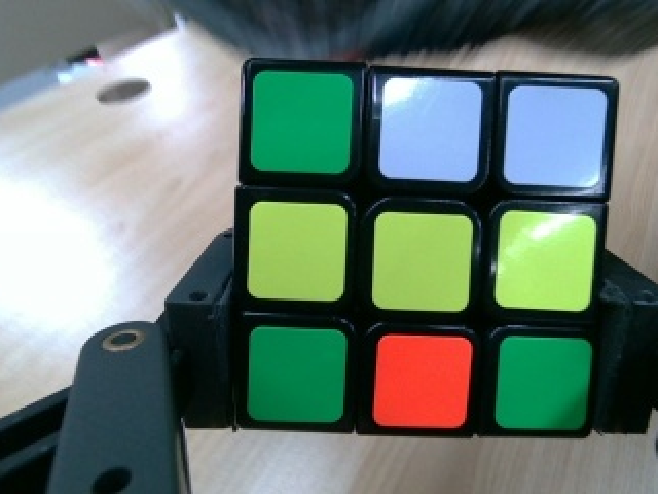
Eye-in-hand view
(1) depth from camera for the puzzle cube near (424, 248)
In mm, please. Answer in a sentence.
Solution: It's 75 mm away.
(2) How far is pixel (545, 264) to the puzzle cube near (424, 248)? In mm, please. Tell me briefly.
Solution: ~21 mm
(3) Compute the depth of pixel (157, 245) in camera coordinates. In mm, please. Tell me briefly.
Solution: Maybe 259 mm.
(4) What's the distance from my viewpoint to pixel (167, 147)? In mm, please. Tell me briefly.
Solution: About 340 mm.
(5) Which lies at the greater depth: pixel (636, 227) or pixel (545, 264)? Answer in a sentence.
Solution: Pixel (636, 227) is the farther one.
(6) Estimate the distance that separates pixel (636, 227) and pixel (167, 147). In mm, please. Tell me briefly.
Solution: Around 311 mm, point to point.
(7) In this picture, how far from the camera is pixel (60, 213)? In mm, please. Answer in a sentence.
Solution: That's 293 mm.
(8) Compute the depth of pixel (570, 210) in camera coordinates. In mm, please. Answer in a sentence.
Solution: Its depth is about 72 mm.
